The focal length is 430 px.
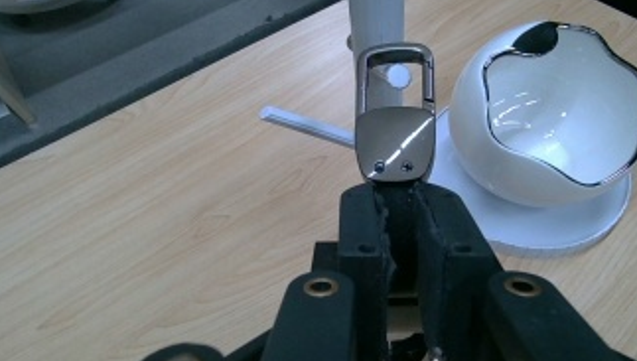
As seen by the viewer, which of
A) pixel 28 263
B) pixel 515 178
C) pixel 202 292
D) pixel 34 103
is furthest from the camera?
pixel 34 103

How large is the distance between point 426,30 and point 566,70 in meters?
0.197

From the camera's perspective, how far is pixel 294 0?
166.4 centimetres

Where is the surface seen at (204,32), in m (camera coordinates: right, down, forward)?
(-0.408, -0.532, 1.598)

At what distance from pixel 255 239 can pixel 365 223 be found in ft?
0.872

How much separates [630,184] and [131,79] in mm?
1484

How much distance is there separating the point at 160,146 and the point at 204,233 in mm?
114

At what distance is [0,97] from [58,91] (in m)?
0.188

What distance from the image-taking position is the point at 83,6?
1777 mm

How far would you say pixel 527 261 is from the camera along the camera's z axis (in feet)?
1.009

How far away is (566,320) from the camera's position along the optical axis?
2.35 inches

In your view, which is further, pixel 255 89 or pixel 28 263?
pixel 255 89

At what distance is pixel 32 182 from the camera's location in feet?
1.350

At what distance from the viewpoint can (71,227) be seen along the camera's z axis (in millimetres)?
376

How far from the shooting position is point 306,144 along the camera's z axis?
40.0cm

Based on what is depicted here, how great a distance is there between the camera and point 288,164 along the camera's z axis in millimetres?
389

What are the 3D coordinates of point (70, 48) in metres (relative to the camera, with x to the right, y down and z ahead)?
(-0.889, -0.474, 1.625)

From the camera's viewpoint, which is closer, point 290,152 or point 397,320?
point 397,320

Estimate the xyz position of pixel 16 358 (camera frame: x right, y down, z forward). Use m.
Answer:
(-0.212, 0.125, 0.313)

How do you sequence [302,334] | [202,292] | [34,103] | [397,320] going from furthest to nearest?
[34,103]
[202,292]
[397,320]
[302,334]

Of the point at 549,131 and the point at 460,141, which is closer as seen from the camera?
the point at 460,141

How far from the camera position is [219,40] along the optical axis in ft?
5.111

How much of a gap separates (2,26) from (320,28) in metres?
1.778
